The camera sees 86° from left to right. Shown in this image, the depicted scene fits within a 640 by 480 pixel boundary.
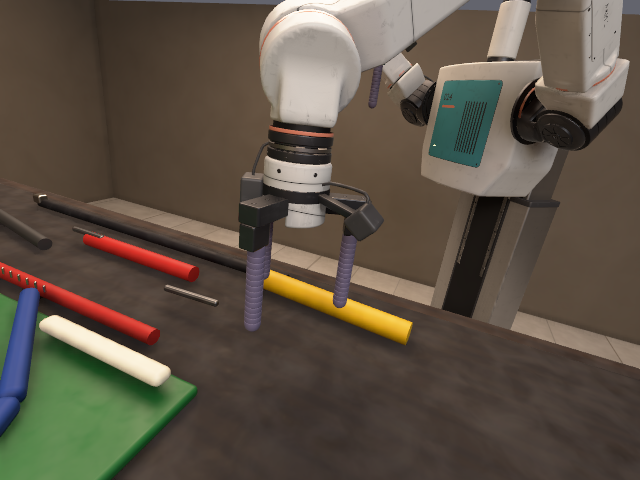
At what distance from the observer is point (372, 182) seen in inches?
89.15

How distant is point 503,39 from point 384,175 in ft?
4.656

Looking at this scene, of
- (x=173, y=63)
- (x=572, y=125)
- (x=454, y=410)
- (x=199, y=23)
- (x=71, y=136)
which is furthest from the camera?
(x=71, y=136)

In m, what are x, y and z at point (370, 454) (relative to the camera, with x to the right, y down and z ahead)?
(0.042, 0.180, 0.288)

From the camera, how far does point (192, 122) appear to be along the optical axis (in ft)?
8.764

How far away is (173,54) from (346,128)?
4.806ft

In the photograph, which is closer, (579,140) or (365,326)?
(365,326)

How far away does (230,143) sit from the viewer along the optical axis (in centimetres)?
259.5

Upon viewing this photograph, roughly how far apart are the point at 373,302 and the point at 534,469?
0.268 meters

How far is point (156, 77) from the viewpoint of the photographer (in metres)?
2.676

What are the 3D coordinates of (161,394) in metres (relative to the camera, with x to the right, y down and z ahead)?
(-0.141, 0.137, 0.305)

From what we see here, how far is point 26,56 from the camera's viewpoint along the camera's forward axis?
2.384m

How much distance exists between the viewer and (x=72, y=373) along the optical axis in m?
0.315

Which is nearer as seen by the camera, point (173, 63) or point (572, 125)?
point (572, 125)

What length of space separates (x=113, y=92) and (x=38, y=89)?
521 mm

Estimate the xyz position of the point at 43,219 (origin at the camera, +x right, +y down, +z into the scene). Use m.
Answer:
(-0.532, -0.039, 0.660)

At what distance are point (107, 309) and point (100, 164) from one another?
3.261 meters

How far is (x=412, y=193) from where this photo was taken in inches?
86.07

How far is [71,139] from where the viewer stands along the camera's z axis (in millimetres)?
2789

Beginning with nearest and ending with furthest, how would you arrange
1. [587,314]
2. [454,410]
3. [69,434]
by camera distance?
[69,434] → [454,410] → [587,314]

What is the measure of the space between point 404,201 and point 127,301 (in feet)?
6.472

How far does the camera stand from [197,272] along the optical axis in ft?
1.693

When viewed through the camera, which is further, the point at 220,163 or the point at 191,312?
the point at 220,163
